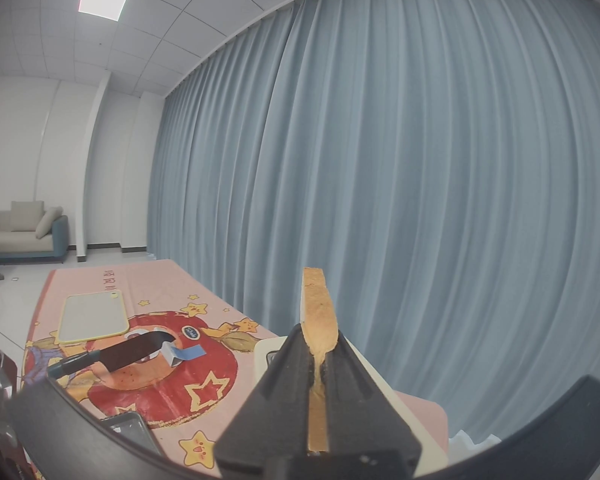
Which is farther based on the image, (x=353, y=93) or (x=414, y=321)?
(x=353, y=93)

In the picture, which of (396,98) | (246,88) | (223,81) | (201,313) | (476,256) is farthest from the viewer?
(223,81)

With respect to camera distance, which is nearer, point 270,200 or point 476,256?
point 476,256

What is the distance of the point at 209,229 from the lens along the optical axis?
1.605 meters

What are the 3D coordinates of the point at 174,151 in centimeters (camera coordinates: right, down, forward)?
(-168.2, -113.7, 220.7)

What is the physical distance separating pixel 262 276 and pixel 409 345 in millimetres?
909

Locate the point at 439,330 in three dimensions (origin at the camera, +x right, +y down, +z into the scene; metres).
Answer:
(0.577, 0.396, 0.669)

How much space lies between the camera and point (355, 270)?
86.3 cm

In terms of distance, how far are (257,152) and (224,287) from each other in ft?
3.389

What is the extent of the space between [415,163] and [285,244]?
77.8cm

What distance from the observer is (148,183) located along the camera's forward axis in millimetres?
2999

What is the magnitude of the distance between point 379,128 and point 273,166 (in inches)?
25.09

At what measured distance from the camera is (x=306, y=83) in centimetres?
94.3

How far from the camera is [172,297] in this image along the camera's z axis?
22.84 inches

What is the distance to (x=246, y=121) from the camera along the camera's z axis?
1250mm

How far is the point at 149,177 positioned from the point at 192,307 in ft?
12.076

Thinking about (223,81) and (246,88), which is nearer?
(246,88)

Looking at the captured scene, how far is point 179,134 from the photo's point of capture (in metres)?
2.113

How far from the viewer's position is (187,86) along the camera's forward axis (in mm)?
2116

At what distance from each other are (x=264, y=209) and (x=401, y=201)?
76.9cm

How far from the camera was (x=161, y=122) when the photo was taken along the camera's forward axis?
2.783 m

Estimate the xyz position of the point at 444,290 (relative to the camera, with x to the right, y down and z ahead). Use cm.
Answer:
(56.7, 21.0, 65.2)

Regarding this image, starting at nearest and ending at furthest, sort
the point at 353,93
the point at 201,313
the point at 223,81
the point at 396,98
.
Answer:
the point at 201,313 < the point at 396,98 < the point at 353,93 < the point at 223,81
